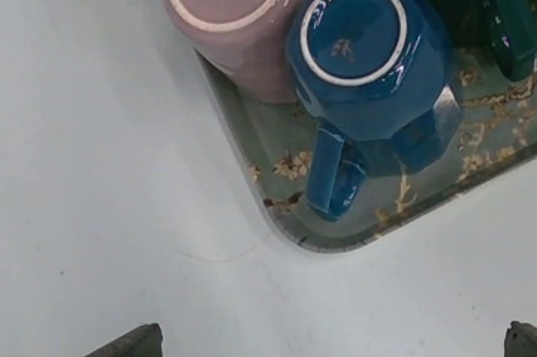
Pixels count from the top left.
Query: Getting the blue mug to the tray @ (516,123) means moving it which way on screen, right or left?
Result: right
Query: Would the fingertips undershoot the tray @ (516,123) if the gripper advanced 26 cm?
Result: no
